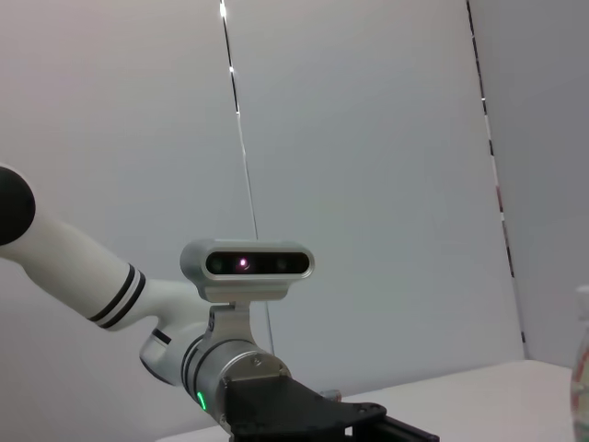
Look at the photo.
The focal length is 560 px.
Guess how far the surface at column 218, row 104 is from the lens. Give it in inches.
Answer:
I'd say 33.1 in.
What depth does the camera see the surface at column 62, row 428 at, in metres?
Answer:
Roughly 0.767 m from the viewpoint.
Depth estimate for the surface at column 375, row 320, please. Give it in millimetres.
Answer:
Its depth is about 874 mm.
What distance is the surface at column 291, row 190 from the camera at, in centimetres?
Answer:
86.0 cm from the camera.
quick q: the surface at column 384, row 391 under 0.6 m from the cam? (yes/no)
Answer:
no
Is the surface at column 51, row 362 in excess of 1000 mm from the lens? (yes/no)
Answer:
no
